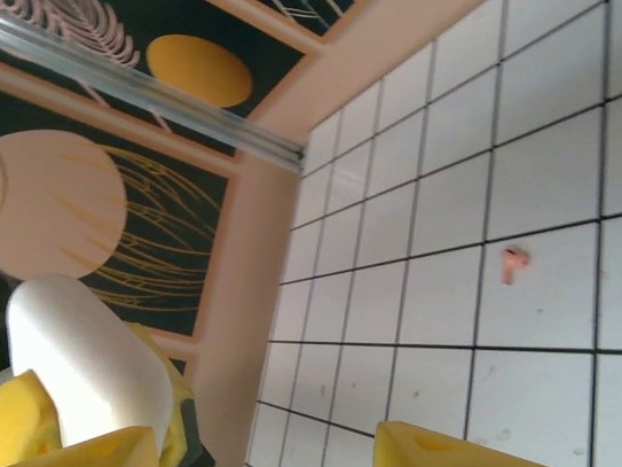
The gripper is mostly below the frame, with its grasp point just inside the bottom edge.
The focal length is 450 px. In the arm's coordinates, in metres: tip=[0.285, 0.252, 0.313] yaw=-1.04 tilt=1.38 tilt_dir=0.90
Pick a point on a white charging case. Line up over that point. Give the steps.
White charging case: at (107, 381)
Where the gripper would land: right of the image
Gap right in the image ≈ -0.019 m
Gap up in the image ≈ 0.016 m
Image right, in the arm's axes = (cos(yaw), sin(yaw)) = (cos(-1.04), sin(-1.04)) = (0.506, -0.862)
Image up, in the arm's axes = (-sin(yaw), cos(yaw)) = (0.862, 0.506)
Move = gap right * image right + gap up * image up = -0.019 * (0.506, -0.862) + 0.016 * (0.862, 0.506) = (0.004, 0.024) m
New position = tip + move = (0.285, 0.252) + (0.004, 0.024) = (0.289, 0.276) m
Length of the move = sqrt(0.004^2 + 0.024^2) = 0.024 m
Already lined up (within 0.02 m)? 0.024 >= 0.02, so no
